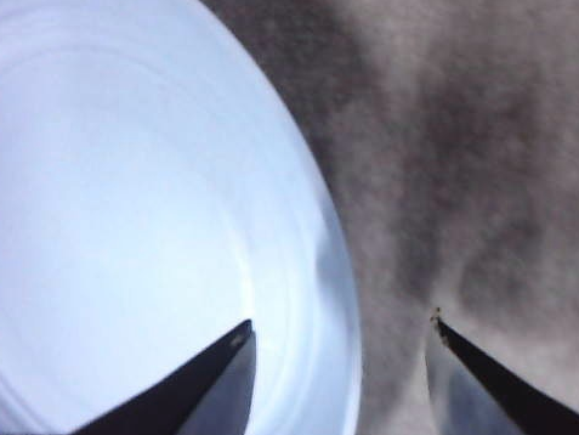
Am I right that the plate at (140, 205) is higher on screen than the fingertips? yes
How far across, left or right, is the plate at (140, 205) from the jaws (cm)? left by 6.1
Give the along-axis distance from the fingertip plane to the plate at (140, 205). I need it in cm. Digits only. 5.2
